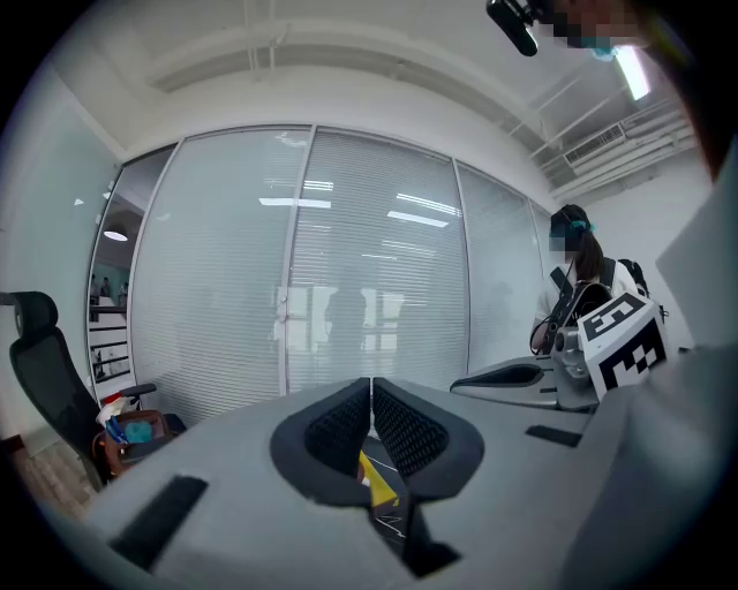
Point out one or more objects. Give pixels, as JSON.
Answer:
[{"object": "yellow box", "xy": [375, 475]}]

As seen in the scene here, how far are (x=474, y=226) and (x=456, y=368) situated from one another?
39.33 inches

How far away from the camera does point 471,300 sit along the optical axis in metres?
1.032

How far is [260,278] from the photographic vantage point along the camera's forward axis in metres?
0.770

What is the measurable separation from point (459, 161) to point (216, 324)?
6.703ft

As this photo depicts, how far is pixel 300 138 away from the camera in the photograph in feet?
2.894

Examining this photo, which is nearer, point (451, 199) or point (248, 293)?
point (248, 293)

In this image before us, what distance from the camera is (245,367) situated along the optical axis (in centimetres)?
71.2

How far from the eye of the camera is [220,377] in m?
0.671

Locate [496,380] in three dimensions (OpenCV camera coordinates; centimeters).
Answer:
(13.5, 9.3, 14.8)

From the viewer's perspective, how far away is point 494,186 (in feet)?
4.129

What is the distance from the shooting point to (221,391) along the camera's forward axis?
663 millimetres

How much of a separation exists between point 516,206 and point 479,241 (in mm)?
847

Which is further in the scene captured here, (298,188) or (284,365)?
(298,188)

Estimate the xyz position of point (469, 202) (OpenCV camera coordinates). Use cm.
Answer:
(77.4, -70.2, 113.5)

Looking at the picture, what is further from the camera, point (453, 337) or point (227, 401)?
point (453, 337)

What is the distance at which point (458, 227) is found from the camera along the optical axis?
1082 millimetres

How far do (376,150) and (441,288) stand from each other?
103.7cm
